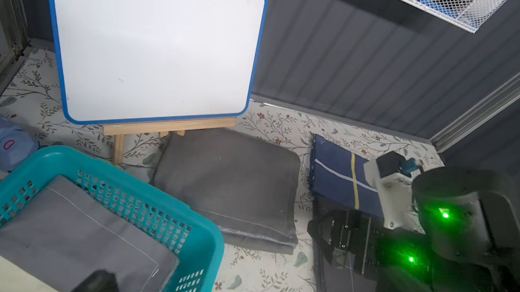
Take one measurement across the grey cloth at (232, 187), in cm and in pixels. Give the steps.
True span ~ 25.7 cm
Edges: (158, 164), (293, 206)
Apparent span = sqrt((293 - 158)**2 + (206 - 164)**2) = 141 px
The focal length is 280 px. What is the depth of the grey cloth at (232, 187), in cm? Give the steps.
Distance from the camera = focal length * true span / apparent span = 280 * 25.7 / 141 = 51.0 cm
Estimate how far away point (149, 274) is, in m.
0.364
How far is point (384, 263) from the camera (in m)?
0.302
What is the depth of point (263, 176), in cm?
51.2
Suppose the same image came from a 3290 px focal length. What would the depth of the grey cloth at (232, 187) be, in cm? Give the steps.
Distance from the camera = focal length * true span / apparent span = 3290 * 25.7 / 141 = 599.7 cm
